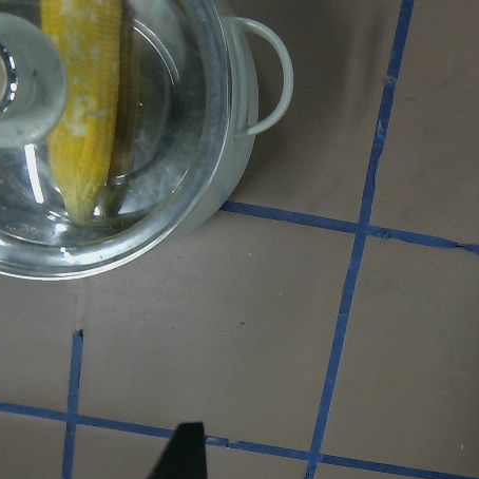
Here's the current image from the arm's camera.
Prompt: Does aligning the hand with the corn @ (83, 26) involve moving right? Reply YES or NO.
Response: NO

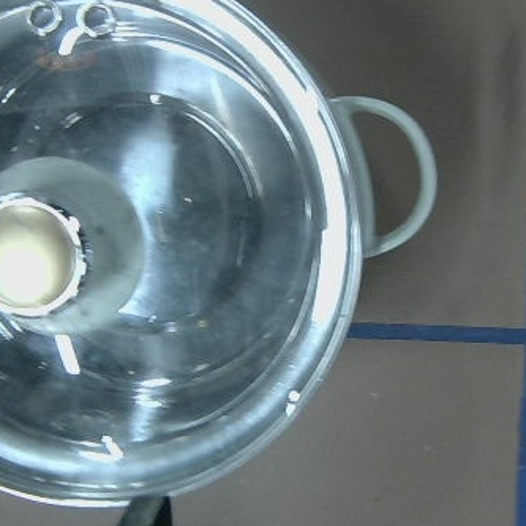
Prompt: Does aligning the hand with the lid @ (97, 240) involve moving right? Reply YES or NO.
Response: NO

